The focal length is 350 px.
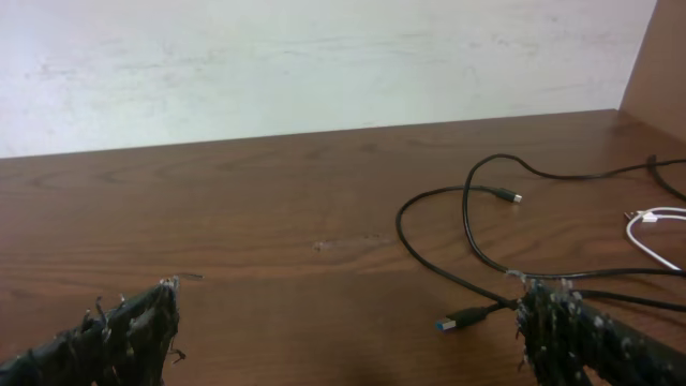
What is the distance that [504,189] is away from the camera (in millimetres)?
428

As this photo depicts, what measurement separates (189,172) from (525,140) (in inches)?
20.95

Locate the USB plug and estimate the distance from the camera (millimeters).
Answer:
(452, 321), 284 millimeters

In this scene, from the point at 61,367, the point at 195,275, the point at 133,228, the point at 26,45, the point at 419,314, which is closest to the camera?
the point at 61,367

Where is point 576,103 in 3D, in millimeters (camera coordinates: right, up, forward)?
(425, 158, 620)

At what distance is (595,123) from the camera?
0.582 metres

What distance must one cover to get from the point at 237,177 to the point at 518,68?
496 millimetres

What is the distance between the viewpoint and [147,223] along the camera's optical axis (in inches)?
17.19

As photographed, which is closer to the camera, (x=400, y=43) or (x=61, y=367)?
(x=61, y=367)

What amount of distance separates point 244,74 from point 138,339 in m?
0.554

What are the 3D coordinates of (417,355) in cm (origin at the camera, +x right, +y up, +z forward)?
(5.9, -12.5, 26.4)

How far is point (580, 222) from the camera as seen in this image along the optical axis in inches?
14.86

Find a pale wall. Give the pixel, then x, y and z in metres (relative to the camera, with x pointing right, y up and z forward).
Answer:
[321,64], at (-0.031, 0.209, 0.573)

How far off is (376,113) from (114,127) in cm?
47.1

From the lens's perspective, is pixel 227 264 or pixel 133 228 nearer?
pixel 227 264

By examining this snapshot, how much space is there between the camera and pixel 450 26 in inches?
21.50

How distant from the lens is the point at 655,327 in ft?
0.881

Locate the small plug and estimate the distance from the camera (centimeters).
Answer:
(515, 197), 41.4 centimeters

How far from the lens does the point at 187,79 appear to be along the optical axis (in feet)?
1.896

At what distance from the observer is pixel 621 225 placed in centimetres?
37.0

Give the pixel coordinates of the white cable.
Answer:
(650, 216)
